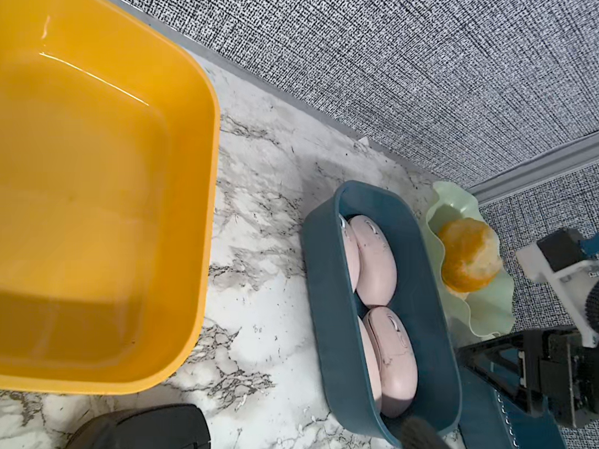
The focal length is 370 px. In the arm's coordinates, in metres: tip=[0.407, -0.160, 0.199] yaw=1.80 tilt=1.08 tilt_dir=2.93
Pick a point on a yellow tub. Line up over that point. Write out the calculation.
Yellow tub: pixel (26, 269)
Spot straight below the gripper: (66, 426)
Error right in the picture ≈ -0.042 m
Error up in the picture ≈ 0.084 m
Picture right, in the arm's axes = (cos(yaw), sin(yaw)) = (cos(1.80), sin(1.80)) = (-0.227, 0.974)
Picture up, in the arm's axes = (-sin(yaw), cos(yaw)) = (-0.974, -0.227)
Move = error right × picture right + error up × picture up = -0.042 × (-0.227, 0.974) + 0.084 × (-0.974, -0.227) = (-0.072, -0.060) m
Target = tip + move = (0.407, -0.160) + (-0.072, -0.060) = (0.335, -0.220) m
Distance to move = √((-0.072)² + (-0.060)²) = 0.094 m
Lined up already (within 0.02 m)? 0.094 ≥ 0.02, so no
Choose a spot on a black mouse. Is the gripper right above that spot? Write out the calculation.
Black mouse: pixel (162, 434)
Spot straight below the gripper: (66, 426)
Error right in the picture ≈ 0.050 m
Error up in the picture ≈ -0.005 m
Picture right, in the arm's axes = (cos(yaw), sin(yaw)) = (cos(1.80), sin(1.80)) = (-0.227, 0.974)
Picture up, in the arm's axes = (-sin(yaw), cos(yaw)) = (-0.974, -0.227)
Move = error right × picture right + error up × picture up = 0.050 × (-0.227, 0.974) + (-0.005) × (-0.974, -0.227) = (-0.006, 0.050) m
Target = tip + move = (0.407, -0.160) + (-0.006, 0.050) = (0.401, -0.110) m
Distance to move = √((-0.006)² + 0.050²) = 0.050 m
Lined up (within 0.02 m)? 0.050 ≥ 0.02, so no
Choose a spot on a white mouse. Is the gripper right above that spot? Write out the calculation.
White mouse: pixel (375, 287)
Spot straight below the gripper: (66, 426)
Error right in the picture ≈ 0.266 m
Error up in the picture ≈ 0.119 m
Picture right, in the arm's axes = (cos(yaw), sin(yaw)) = (cos(1.80), sin(1.80)) = (-0.227, 0.974)
Picture up, in the arm's axes = (-sin(yaw), cos(yaw)) = (-0.974, -0.227)
Move = error right × picture right + error up × picture up = 0.266 × (-0.227, 0.974) + 0.119 × (-0.974, -0.227) = (-0.176, 0.232) m
Target = tip + move = (0.407, -0.160) + (-0.176, 0.232) = (0.231, 0.072) m
Distance to move = √((-0.176)² + 0.232²) = 0.291 m
Lined up (within 0.02 m)? 0.291 ≥ 0.02, so no
